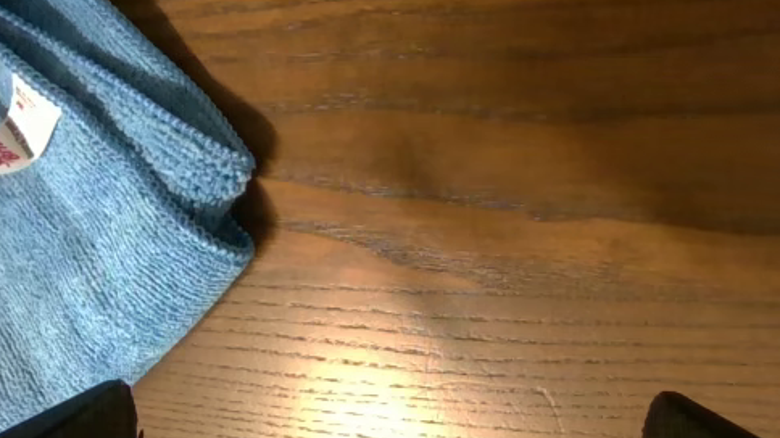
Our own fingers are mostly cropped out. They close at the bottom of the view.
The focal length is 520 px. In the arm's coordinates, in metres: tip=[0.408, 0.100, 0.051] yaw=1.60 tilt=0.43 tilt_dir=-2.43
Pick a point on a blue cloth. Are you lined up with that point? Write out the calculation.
Blue cloth: at (57, 264)
Spot straight below the gripper: (446, 337)
Error right in the picture: about -0.125 m
Error up in the picture: about 0.018 m
Picture right, in the arm's axes = (cos(yaw), sin(yaw)) = (cos(1.60), sin(1.60)) = (-0.029, 1.000)
Picture up, in the arm's axes = (-sin(yaw), cos(yaw)) = (-1.000, -0.029)
Move = error right * picture right + error up * picture up = -0.125 * (-0.029, 1.000) + 0.018 * (-1.000, -0.029) = (-0.014, -0.126) m
Target = tip + move = (0.408, 0.100) + (-0.014, -0.126) = (0.394, -0.026) m
Length of the move = sqrt((-0.014)^2 + (-0.126)^2) = 0.127 m
Lined up (within 0.02 m)? 0.127 >= 0.02, so no
